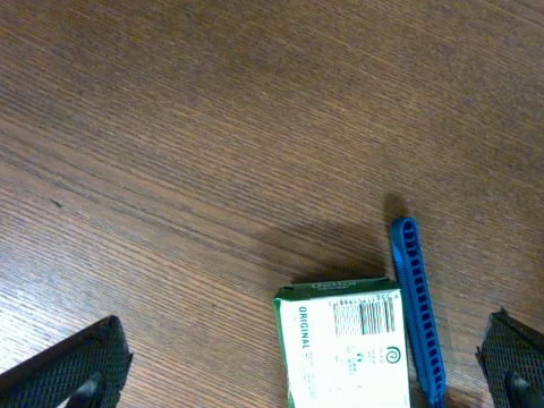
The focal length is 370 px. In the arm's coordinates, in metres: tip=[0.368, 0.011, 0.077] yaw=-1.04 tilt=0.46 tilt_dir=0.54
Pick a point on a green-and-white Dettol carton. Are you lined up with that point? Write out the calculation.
Green-and-white Dettol carton: at (341, 329)
Where the gripper would land: (306, 272)
Error right in the picture ~ 0.015 m
Error up in the picture ~ -0.018 m
Picture right, in the arm's axes = (cos(yaw), sin(yaw)) = (cos(-1.04), sin(-1.04)) = (0.506, -0.862)
Picture up, in the arm's axes = (-sin(yaw), cos(yaw)) = (0.862, 0.506)
Move = error right * picture right + error up * picture up = 0.015 * (0.506, -0.862) + (-0.018) * (0.862, 0.506) = (-0.008, -0.022) m
Target = tip + move = (0.368, 0.011) + (-0.008, -0.022) = (0.360, -0.011) m
Distance to move = sqrt((-0.008)**2 + (-0.022)**2) = 0.023 m
Lined up (within 0.02 m)? 0.023 >= 0.02, so no
